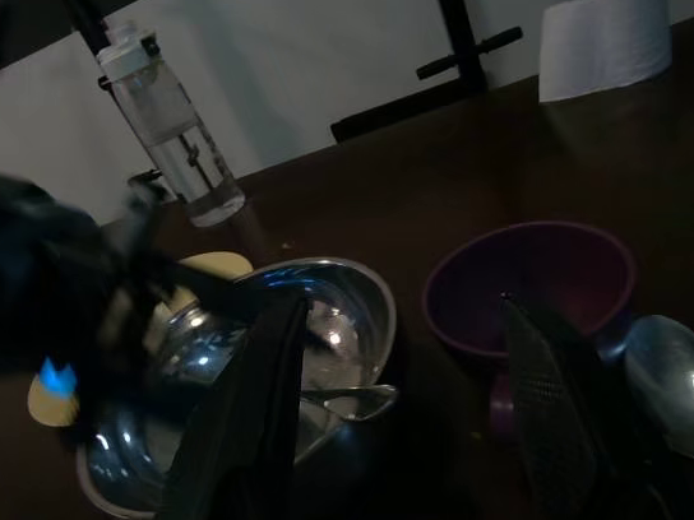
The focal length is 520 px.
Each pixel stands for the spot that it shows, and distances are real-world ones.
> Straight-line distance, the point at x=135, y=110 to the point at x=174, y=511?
56.4 centimeters
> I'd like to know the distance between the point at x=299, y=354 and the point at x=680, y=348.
19.4 centimeters
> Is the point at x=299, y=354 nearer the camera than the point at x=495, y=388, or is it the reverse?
the point at x=299, y=354
